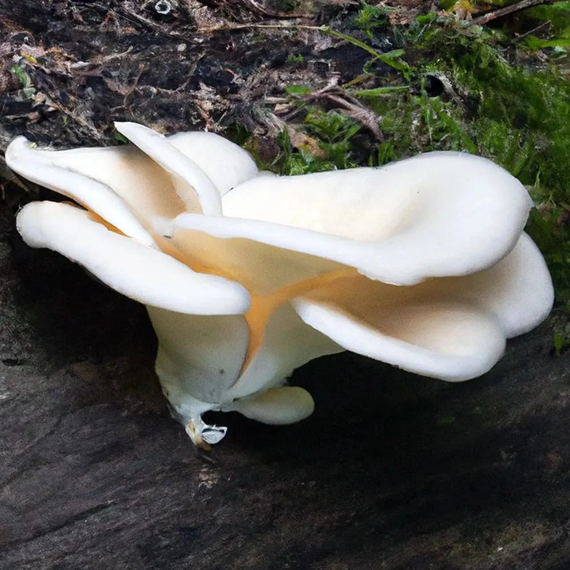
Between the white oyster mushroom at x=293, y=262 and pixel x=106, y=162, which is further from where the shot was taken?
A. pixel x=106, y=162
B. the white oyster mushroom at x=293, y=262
A. pixel x=106, y=162
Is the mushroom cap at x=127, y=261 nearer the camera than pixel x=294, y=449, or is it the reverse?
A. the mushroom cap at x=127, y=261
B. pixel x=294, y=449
A. the mushroom cap at x=127, y=261
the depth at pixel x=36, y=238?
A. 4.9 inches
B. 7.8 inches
B. 7.8 inches
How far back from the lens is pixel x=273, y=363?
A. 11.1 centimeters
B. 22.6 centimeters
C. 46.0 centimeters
B. 22.6 centimeters
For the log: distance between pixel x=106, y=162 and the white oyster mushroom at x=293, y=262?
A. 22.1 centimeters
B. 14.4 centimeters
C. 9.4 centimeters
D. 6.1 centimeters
D. 6.1 centimeters
